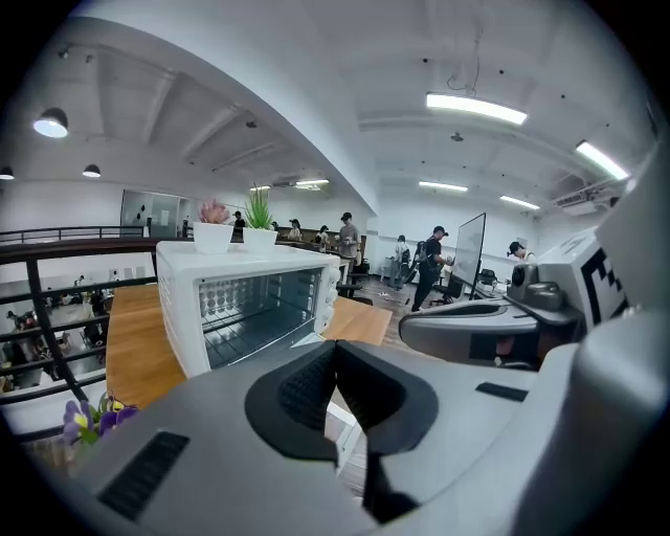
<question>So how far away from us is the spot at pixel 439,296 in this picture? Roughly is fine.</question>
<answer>Maybe 3.5m.</answer>
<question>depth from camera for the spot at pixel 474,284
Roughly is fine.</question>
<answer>About 1.5m.</answer>
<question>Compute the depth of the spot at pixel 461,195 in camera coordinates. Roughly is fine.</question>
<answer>It's about 3.9m away.</answer>
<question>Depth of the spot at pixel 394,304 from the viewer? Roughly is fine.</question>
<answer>3.0m from the camera.</answer>
